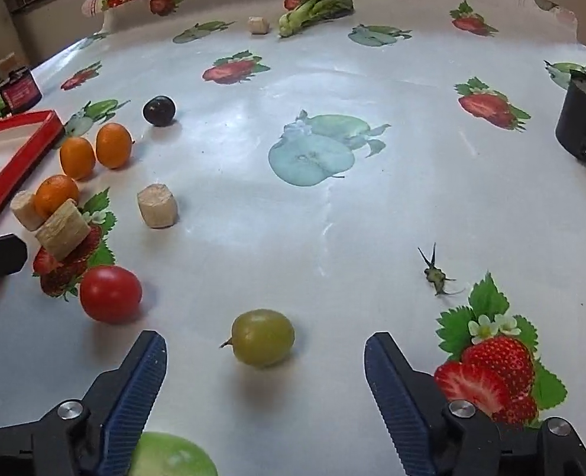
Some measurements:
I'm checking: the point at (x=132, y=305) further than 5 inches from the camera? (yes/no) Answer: Yes
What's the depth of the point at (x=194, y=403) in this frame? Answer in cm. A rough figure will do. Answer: 15 centimeters
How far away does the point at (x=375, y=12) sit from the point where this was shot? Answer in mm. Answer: 457 millimeters
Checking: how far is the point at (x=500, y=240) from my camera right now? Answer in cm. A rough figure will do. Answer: 19 centimeters
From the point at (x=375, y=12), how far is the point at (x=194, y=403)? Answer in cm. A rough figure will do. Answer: 54 centimeters
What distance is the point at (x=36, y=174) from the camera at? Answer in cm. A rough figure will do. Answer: 28 centimeters
